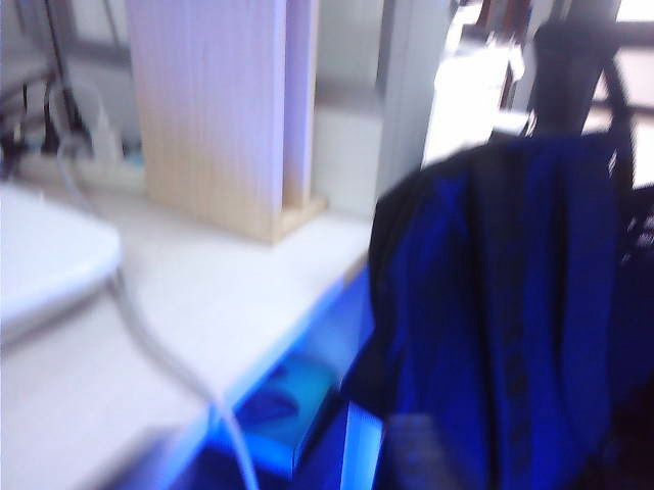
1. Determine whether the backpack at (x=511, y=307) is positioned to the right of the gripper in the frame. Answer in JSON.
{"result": true}
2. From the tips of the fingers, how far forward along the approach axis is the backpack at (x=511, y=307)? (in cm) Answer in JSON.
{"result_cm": 26.3}
